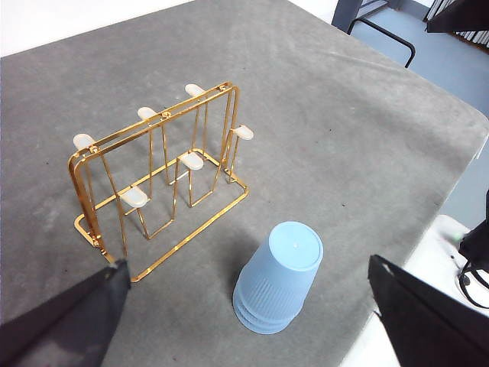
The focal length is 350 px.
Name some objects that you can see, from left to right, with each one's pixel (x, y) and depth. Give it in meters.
1. gold wire cup rack: [127, 199]; 0.353 m
2. blue plastic cup: [271, 290]; 0.365 m

